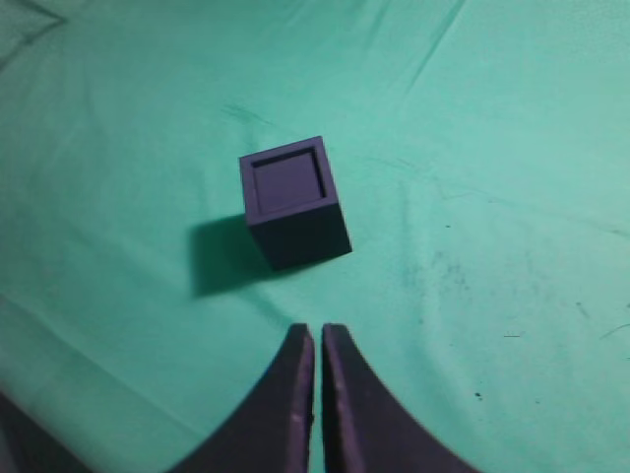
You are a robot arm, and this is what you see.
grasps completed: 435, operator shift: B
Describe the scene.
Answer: A dark, box-like cube with a recessed square top sits on a green, slightly wrinkled surface. The surface has some dark marks and scratches on the right side. Two dark gripper fingers reach in from the bottom edge.
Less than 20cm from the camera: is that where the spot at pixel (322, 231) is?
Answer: no
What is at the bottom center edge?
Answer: Dark gripper fingers
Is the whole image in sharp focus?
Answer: No, the picture is somewhat soft, and the gripper at the bottom edge is blurry.
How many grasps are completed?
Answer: 435 grasps
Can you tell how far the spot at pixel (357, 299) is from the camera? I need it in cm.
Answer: About 43.8cm from the camera.
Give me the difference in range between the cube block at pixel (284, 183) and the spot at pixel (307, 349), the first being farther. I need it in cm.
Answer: Roughly 32.5cm.
